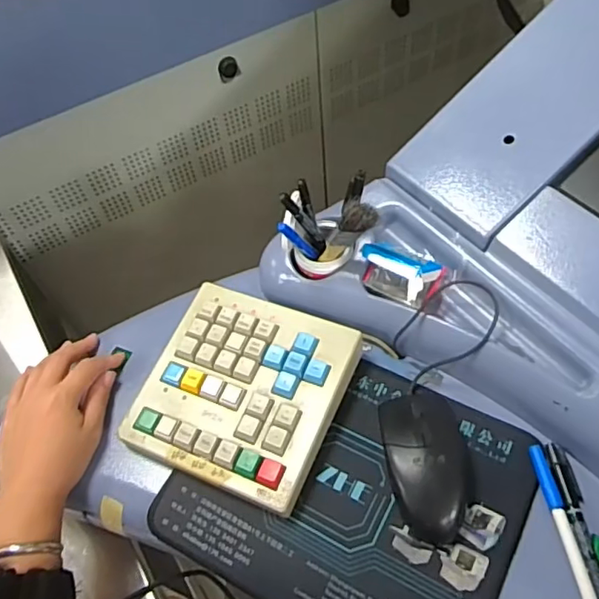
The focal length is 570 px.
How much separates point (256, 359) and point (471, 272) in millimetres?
194

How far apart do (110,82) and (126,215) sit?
277mm

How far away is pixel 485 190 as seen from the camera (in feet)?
1.624

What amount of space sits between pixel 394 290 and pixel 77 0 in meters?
0.511

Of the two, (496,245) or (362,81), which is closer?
(496,245)

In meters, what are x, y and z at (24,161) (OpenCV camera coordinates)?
(-0.386, -0.193, 0.805)

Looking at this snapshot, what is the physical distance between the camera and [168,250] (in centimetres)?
108.2

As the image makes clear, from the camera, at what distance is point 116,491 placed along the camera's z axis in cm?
47.5

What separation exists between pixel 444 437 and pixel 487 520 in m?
0.069

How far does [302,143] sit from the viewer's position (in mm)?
1090

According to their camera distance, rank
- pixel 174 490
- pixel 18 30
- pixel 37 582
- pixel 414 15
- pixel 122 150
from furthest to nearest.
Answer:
1. pixel 414 15
2. pixel 122 150
3. pixel 18 30
4. pixel 174 490
5. pixel 37 582

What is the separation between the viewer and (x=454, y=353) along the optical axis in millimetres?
470

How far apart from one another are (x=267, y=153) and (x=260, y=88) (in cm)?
13.4

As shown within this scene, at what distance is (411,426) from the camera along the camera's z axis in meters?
0.440

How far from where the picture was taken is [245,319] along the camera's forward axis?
1.661ft

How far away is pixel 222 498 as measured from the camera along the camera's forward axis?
453 millimetres

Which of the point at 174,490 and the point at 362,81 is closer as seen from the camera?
the point at 174,490

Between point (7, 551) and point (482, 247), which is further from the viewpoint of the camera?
point (482, 247)

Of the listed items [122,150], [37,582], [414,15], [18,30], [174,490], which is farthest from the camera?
[414,15]

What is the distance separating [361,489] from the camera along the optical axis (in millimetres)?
447

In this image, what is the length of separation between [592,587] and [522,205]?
0.288m

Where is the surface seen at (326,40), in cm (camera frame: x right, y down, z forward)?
(4.5, -43.2, 95.8)

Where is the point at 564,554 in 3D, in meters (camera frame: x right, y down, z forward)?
(0.188, 0.181, 0.407)
